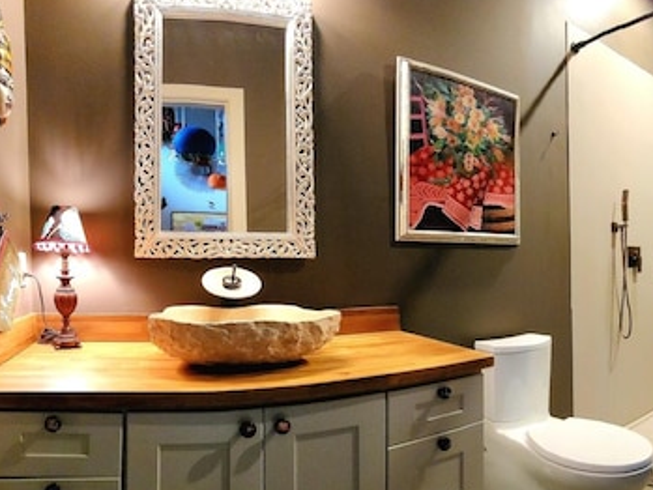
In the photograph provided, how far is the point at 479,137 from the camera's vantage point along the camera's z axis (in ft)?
6.47

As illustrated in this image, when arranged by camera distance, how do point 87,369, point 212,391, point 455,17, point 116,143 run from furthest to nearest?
1. point 455,17
2. point 116,143
3. point 87,369
4. point 212,391

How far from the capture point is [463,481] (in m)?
1.18

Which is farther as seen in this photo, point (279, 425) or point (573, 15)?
point (573, 15)

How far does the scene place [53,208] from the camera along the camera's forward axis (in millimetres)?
1603

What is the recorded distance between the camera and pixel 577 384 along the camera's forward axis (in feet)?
6.88

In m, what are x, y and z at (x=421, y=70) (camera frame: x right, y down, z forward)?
(0.40, -0.68, 1.90)

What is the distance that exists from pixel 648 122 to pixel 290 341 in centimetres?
285

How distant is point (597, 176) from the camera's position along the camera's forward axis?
7.75 feet

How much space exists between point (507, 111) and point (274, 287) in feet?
4.30

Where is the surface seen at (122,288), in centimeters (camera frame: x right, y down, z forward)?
(-63, 16, 163)

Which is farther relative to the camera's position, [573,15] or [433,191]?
[573,15]

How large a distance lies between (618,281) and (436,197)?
140 centimetres

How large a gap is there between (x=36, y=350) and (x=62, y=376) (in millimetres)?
360

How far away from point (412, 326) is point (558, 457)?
0.73 meters

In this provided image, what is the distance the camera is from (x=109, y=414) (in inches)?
41.1

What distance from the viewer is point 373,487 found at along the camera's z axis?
107 centimetres

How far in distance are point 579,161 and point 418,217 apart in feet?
3.61

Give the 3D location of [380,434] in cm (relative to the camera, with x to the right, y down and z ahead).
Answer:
(14, 48, 109)

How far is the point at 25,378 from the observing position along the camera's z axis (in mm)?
1155

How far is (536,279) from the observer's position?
2.07m

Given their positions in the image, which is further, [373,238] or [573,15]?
[573,15]

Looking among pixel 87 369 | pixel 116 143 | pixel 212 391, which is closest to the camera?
pixel 212 391
